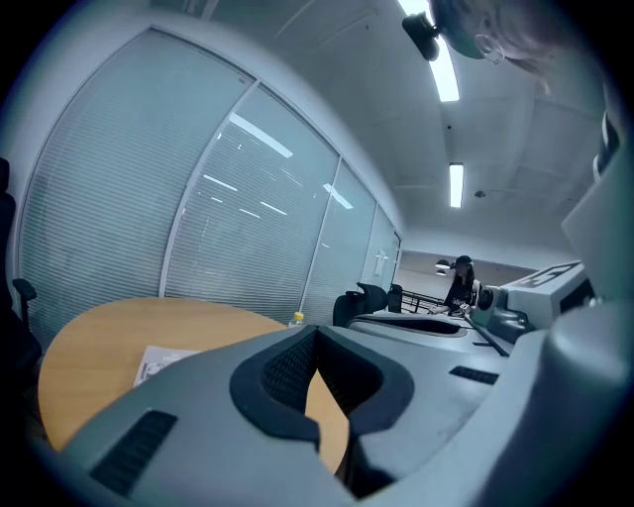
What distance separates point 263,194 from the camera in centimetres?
98.0

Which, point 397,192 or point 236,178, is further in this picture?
point 397,192

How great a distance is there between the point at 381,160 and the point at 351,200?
141.0 cm

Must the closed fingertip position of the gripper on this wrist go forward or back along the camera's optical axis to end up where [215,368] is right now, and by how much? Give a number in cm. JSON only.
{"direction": "back", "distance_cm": 6.3}

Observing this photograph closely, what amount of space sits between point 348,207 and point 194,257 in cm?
158.7

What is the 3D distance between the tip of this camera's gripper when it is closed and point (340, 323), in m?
0.643

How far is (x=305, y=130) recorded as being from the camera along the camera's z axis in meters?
1.125

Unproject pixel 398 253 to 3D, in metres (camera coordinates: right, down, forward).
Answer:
(2.188, 0.004, 3.672)

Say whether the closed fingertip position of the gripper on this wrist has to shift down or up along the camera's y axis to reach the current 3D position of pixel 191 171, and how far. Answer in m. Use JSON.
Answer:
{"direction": "up", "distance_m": 0.513}

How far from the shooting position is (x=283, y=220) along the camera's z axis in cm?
113.8

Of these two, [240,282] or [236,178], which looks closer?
[236,178]

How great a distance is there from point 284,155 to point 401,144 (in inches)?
91.46

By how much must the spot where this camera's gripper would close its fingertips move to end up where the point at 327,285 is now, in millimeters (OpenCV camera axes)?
(118, 302, 1528)

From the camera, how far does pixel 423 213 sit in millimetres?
3561

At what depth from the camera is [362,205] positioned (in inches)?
77.02

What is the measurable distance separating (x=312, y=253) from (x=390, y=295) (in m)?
1.956

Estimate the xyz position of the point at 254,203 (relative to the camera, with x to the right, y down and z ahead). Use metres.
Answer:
(-0.420, -0.343, 0.947)

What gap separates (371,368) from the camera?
0.054m

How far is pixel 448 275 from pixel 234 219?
556.6 centimetres

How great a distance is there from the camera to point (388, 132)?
194.3cm

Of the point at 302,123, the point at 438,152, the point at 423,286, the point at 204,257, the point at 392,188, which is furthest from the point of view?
the point at 423,286

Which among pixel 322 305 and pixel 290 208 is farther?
pixel 322 305

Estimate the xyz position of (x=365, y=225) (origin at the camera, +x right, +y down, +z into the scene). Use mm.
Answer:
(707, -413, 2081)

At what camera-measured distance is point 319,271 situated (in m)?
1.511

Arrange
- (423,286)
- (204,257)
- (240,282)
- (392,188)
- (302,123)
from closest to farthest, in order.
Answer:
(204,257), (240,282), (302,123), (392,188), (423,286)

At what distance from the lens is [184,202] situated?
642 millimetres

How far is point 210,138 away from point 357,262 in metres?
2.019
